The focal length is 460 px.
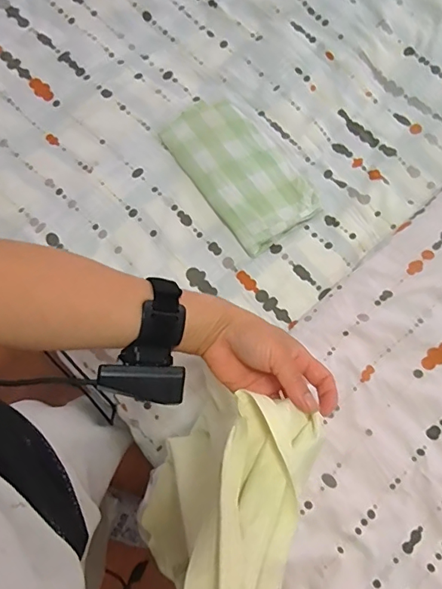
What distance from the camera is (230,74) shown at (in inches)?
30.89

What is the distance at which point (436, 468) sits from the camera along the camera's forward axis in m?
0.59

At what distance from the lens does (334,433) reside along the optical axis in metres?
0.59

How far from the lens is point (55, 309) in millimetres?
312

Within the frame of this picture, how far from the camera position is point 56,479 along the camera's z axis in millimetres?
407

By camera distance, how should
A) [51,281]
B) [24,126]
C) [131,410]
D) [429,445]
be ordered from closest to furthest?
1. [51,281]
2. [429,445]
3. [131,410]
4. [24,126]

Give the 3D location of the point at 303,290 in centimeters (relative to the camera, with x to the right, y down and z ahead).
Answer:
(12.2, -0.6, 68.1)

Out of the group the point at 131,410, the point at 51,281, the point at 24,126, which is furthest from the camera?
the point at 24,126

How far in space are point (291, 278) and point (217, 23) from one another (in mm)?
481

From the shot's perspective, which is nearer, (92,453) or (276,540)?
(276,540)

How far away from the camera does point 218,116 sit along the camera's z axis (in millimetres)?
750

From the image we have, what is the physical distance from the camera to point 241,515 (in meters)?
0.33

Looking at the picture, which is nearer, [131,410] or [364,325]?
[364,325]

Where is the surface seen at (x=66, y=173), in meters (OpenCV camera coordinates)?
(-0.245, -0.192, 0.735)

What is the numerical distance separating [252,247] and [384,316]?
20.9cm

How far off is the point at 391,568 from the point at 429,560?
0.156 ft

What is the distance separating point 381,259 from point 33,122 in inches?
23.29

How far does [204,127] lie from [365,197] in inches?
10.93

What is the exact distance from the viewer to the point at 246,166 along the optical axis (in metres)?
0.71

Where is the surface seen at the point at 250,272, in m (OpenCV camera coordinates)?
(0.044, -0.033, 0.691)

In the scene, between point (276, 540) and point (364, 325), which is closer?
point (276, 540)

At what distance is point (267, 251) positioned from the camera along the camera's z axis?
2.277ft

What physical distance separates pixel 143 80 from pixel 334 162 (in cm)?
35.0
